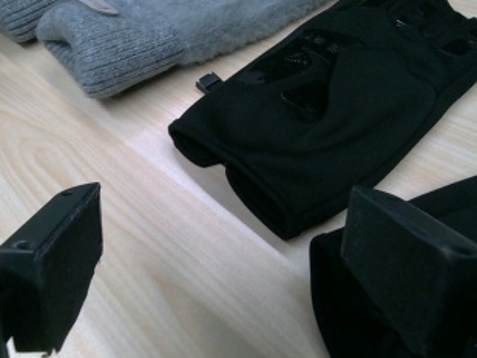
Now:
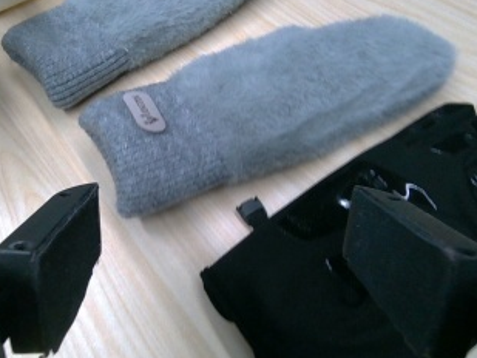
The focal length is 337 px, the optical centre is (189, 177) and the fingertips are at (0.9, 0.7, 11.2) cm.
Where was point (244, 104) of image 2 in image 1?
out of view
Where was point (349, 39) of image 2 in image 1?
out of view
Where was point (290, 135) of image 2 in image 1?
[233, 6]
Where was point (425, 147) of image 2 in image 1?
[353, 7]
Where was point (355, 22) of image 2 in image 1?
out of view
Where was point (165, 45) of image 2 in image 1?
out of view
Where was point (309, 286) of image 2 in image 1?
[270, 113]
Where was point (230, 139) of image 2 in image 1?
[179, 15]
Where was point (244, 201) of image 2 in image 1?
[202, 77]
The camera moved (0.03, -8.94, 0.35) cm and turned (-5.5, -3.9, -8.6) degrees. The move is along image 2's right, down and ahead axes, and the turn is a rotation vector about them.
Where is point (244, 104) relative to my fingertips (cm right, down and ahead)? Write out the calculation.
Match in image 1: out of view, so can't triangulate
Depth by eye ≈ 18.8 cm
Right of the camera = (x − centre x) × depth / focal length = (244 − 189) × 18.8 / 337 = 3.1 cm
Down from the camera = (y − centre y) × depth / focal length = (104 − 177) × 18.8 / 337 = -4.1 cm
Offset = (right, down, depth) − fingertips = (3.1, -4.1, 18.8) − (0.9, 0.7, 11.2) = (2.2, -4.8, 7.6) cm
Would closing now pinch that exact spot? no
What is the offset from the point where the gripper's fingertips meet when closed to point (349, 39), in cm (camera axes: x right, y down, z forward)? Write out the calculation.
Match in image 1: out of view, so can't triangulate
Depth by eye ≈ 21.2 cm
Right of the camera ≈ 10.2 cm
Down from the camera ≈ -8.8 cm
Offset = (right, down, depth) − fingertips = (10.2, -8.8, 21.2) − (0.9, 0.7, 11.2) = (9.3, -9.5, 10.0) cm
Would closing now pinch that exact spot? no
